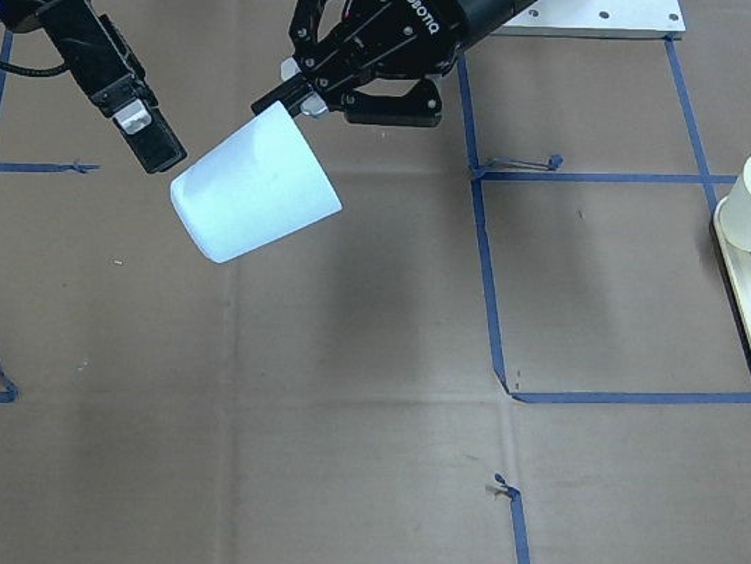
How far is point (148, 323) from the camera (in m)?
0.88
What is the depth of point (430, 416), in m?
0.85
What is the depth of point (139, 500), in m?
0.80
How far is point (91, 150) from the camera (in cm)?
97.7
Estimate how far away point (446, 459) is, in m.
0.83
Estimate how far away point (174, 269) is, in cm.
91.2
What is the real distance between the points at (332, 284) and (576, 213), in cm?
25.9
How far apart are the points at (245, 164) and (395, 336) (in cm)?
36.9
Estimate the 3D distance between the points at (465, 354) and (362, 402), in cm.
10.5
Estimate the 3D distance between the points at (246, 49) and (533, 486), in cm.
53.6
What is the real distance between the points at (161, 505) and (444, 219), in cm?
38.1
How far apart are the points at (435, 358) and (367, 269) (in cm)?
10.9
